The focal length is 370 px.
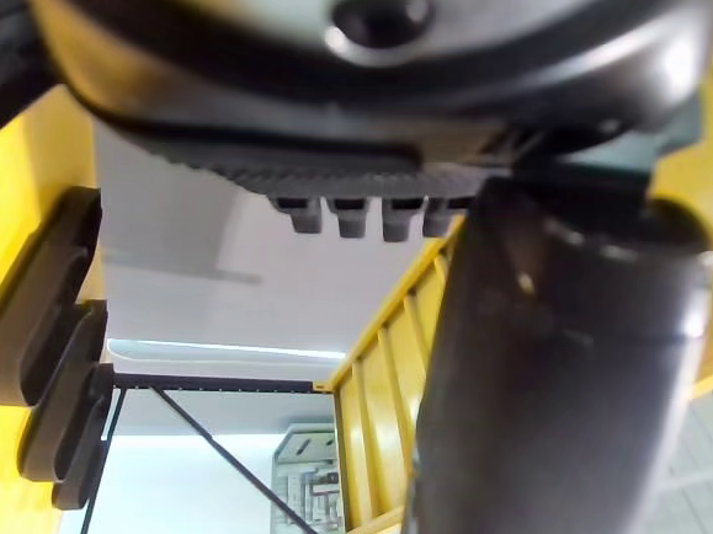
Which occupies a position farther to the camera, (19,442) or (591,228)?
(19,442)

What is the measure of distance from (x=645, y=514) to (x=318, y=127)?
2.54 inches

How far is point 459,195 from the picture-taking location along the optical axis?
0.248 feet

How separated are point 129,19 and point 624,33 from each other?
0.051m

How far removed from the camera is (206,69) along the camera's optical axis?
4.1 centimetres

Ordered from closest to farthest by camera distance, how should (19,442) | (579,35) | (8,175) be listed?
(579,35), (8,175), (19,442)

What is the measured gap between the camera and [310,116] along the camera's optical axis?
0.044m

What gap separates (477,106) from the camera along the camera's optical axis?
4.2 cm

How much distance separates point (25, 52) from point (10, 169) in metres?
0.404

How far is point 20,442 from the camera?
48.1 centimetres

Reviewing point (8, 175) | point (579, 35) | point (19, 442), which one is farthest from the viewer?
point (19, 442)

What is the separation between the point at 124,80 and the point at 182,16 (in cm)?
1.0

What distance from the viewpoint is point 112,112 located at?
0.047 metres

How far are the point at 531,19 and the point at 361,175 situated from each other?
0.092ft

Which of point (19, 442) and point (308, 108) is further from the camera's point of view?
point (19, 442)

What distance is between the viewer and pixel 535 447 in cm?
4.6

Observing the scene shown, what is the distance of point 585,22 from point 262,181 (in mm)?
50

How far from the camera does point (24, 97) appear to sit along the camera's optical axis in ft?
0.286

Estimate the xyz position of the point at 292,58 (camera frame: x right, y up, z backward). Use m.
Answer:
(-0.007, 0.023, -0.041)

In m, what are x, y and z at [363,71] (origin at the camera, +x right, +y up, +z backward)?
(0.001, 0.021, -0.041)

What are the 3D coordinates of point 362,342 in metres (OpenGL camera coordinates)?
(0.009, -0.101, -0.482)

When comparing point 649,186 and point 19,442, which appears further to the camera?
point 19,442

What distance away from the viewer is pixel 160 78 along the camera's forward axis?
0.043m
